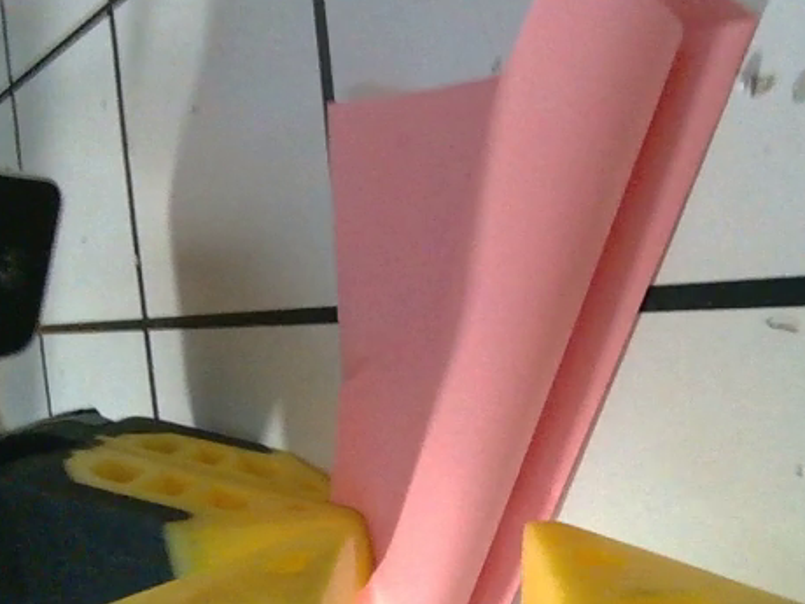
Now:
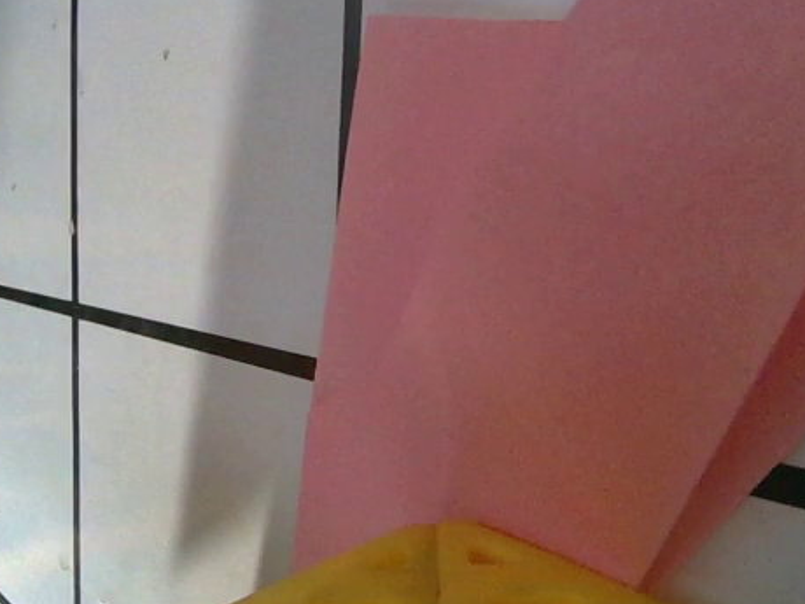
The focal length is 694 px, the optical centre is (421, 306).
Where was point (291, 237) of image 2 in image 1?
[303, 224]
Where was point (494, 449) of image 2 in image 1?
[452, 328]
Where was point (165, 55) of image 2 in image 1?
[194, 110]
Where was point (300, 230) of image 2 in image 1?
[308, 217]
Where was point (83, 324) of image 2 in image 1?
[152, 335]
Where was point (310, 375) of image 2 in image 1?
[329, 322]
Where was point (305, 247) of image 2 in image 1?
[314, 229]
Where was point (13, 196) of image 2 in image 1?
[83, 248]
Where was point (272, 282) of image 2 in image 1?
[293, 261]
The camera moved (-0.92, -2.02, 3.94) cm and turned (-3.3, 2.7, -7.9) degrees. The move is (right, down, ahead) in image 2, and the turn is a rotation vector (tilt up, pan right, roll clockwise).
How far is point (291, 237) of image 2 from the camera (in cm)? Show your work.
In image 1: (303, 224)
Lens distortion: small
Without the rotation = (303, 224) rotated by (3.3, -2.7, 7.9) degrees = (283, 164)
Shift in y = 164 − 237 = -73 px
Pixels from centre = 164 − 306 = -142 px
Depth = (focal length × move down − pixels from centre × move ahead) / shift = (694 × (-2.02) − (-142) × 3.94) / (-73) = (-1401.88 − (-559.48)) / (-73) = -842.4 / (-73) = 11.5 cm
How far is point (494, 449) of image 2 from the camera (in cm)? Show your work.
In image 1: (452, 328)
Lens distortion: small
Without the rotation = (452, 328) rotated by (3.3, -2.7, 7.9) degrees = (419, 290)
Shift in y = 290 − 449 = -159 px
Pixels from centre = 290 − 306 = -16 px
Depth = (focal length × move down − pixels from centre × move ahead) / shift = (694 × (-2.02) − (-16) × 3.94) / (-159) = (-1401.88 − (-63.04)) / (-159) = -1338.84 / (-159) = 8.4 cm
